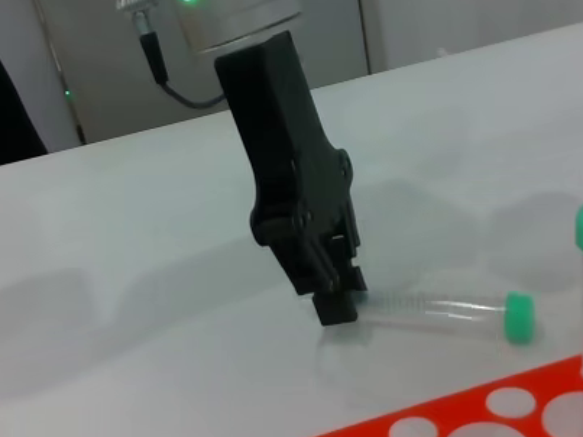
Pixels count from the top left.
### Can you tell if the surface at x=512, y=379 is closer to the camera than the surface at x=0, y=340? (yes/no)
Yes.

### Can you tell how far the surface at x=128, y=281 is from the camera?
Maybe 54.6 cm.

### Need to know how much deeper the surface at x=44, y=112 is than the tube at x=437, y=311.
The surface at x=44, y=112 is 146.6 cm farther back.

